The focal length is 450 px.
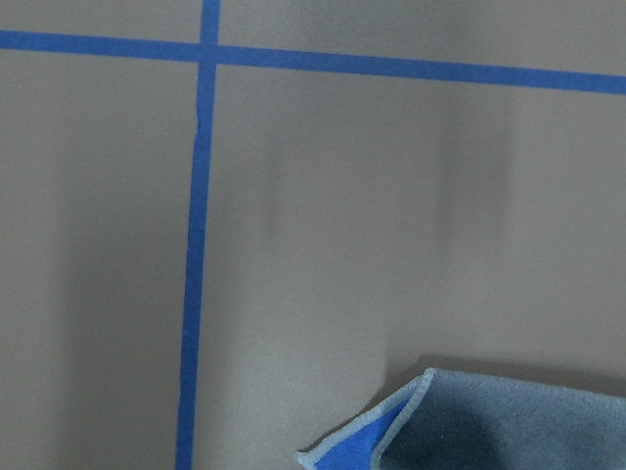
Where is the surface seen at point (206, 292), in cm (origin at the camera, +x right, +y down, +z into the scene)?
(-6.2, 3.4, 26.2)

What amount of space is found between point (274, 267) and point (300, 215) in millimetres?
34

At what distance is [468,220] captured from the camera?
0.851 feet

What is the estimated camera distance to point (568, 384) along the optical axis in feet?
0.875

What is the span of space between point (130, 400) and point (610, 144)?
315mm

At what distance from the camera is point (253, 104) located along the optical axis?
255mm

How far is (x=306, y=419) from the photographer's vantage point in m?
0.268

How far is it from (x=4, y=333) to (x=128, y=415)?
87mm

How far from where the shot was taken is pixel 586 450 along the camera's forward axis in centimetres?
25.2

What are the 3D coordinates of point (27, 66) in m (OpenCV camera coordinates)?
(-0.161, -0.094, 0.253)

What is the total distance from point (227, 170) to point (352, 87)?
85mm

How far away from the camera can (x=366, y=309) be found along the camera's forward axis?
26.3 cm

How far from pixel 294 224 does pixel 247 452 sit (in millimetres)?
139

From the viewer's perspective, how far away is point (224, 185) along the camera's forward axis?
0.846 feet

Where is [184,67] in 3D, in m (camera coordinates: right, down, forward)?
(-0.073, -0.093, 0.253)

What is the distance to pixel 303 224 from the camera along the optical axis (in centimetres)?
26.0

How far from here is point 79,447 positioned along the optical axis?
0.268 meters

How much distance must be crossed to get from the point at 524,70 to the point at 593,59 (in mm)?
39
